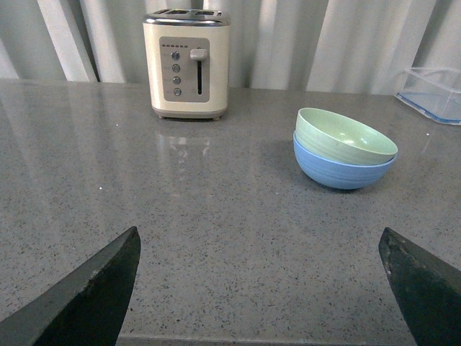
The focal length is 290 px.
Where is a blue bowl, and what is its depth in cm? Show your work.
Pixel: (327, 172)
Edges: (295, 156), (383, 175)
Apparent span = √((383 − 295)² + (175 − 156)²) = 90 px
Real span ≈ 11.1 cm
Depth = focal length × real span / apparent span = 290 × 11.1 / 90 = 35.8 cm
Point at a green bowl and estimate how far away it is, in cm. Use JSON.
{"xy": [346, 131], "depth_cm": 43.6}
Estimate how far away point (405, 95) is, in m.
0.75
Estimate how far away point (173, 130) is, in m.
0.53
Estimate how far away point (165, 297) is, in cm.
24.3
